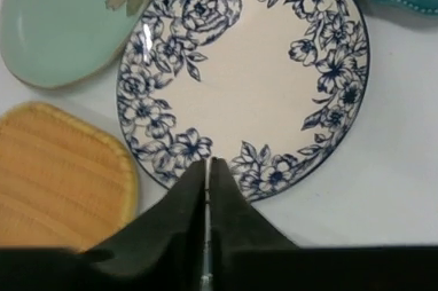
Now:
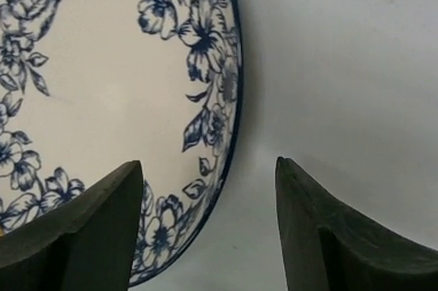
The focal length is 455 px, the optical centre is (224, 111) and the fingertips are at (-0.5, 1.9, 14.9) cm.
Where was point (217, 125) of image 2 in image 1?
[335, 116]
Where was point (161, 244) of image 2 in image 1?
[276, 180]
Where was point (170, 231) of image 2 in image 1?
[285, 173]
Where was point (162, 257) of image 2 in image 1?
[279, 185]
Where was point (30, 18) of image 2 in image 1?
[199, 31]
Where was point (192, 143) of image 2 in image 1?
[310, 126]
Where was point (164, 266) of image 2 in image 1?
[282, 189]
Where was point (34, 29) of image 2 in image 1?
[201, 38]
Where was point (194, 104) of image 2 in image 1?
[317, 105]
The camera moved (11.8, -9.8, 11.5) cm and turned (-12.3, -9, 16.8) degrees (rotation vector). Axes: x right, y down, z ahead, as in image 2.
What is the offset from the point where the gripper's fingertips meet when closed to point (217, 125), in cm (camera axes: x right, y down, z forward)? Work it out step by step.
In image 1: (335, 116)
Lens distortion: small
Without the rotation = (335, 116) rotated by (12.3, 9, -16.8) degrees = (400, -31)
Shift in x = 400 - 217 = 183 px
Pixels from centre = 400 - 224 = 176 px
Depth = (focal length · move right - pixels from centre · move ahead) / shift = (455 · 11.8 - 176 · 11.5) / 183 = (5369 - 2024) / 183 = 3345 / 183 = 18.3 cm
Right of the camera = (x - centre x) · depth / focal length = (217 - 224) · 18.3 / 455 = -0.3 cm
Down from the camera = (y - centre y) · depth / focal length = (125 - 111) · 18.3 / 455 = 0.6 cm
From the fingertips = (right, down, depth) - fingertips = (-0.3, 0.6, 18.3) - (-0.5, 1.9, 14.9) = (0.2, -1.3, 3.4) cm
Is that point where the fingertips would close? no
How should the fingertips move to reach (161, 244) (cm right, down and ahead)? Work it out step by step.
In image 1: (276, 180)
Lens distortion: small
Without the rotation = (276, 180) rotated by (12.3, 9, -16.8) degrees = (353, 54)
Shift in x = 353 - 161 = 192 px
Pixels from centre = 353 - 224 = 129 px
Depth = (focal length · move right - pixels from centre · move ahead) / shift = (455 · 11.8 - 129 · 11.5) / 192 = (5369 - 1483.5) / 192 = 3885.5 / 192 = 20.2 cm
Right of the camera = (x - centre x) · depth / focal length = (161 - 224) · 20.2 / 455 = -2.8 cm
Down from the camera = (y - centre y) · depth / focal length = (244 - 111) · 20.2 / 455 = 5.9 cm
From the fingertips = (right, down, depth) - fingertips = (-2.8, 5.9, 20.2) - (-0.5, 1.9, 14.9) = (-2.3, 4.0, 5.3) cm
Is that point where the fingertips would close? no
